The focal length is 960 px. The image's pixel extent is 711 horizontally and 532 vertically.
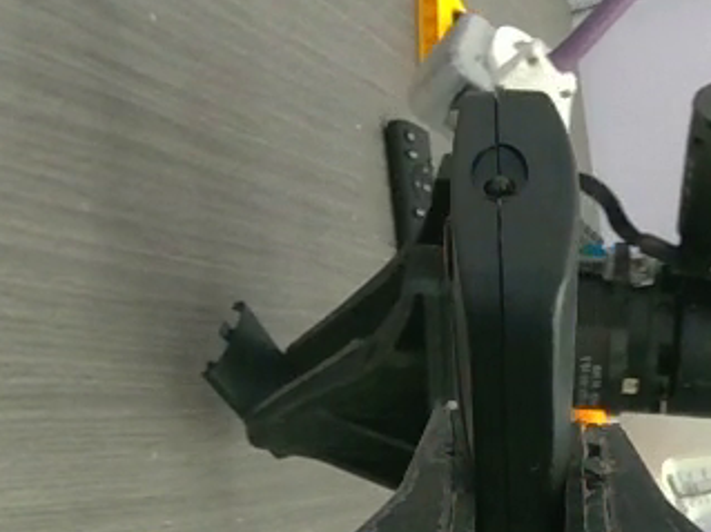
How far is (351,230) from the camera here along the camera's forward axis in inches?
20.98

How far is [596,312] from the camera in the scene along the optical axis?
319 millimetres

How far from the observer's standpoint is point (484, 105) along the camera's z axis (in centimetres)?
10.3

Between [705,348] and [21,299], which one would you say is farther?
[21,299]

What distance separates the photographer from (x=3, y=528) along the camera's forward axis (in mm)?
325

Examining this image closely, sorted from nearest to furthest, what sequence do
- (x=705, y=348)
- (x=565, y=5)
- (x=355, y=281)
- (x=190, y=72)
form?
(x=705, y=348) < (x=190, y=72) < (x=355, y=281) < (x=565, y=5)

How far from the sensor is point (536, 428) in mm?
101

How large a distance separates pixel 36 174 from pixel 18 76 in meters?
0.035

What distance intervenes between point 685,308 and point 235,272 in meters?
0.210

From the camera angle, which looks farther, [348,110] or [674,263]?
[348,110]

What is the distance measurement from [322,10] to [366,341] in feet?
0.925

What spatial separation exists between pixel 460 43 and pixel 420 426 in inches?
5.44

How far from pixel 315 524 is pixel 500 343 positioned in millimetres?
373

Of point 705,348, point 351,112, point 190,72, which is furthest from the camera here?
point 351,112

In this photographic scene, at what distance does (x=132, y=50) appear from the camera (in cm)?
42.2

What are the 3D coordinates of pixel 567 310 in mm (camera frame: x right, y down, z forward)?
(22, 5, 98)

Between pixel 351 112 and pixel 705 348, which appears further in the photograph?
pixel 351 112

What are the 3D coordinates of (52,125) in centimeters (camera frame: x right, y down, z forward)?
(-10.6, -5.0, 37.8)

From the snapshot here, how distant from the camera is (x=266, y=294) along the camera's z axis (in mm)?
460

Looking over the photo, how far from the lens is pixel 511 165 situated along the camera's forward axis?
0.328 ft

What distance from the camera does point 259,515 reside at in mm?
423

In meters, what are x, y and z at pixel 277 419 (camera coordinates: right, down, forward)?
(-0.028, 0.058, 0.372)
